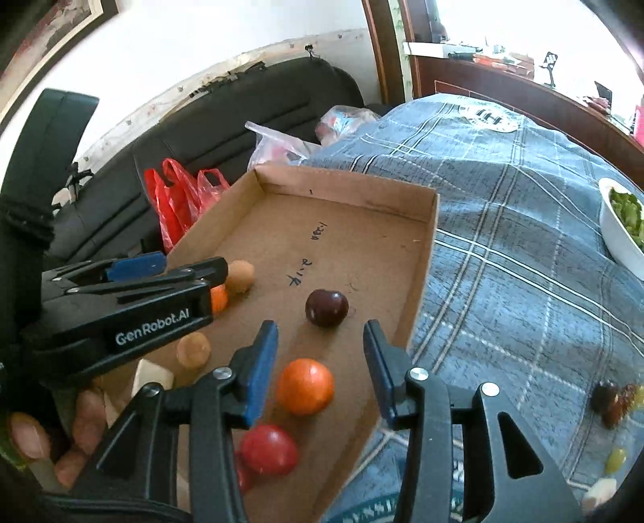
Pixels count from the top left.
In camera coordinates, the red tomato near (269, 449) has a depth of 103mm.
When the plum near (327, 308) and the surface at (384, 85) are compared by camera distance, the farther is the surface at (384, 85).
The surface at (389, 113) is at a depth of 381mm.
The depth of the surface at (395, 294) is 176mm.
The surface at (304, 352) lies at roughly 162mm from the camera.
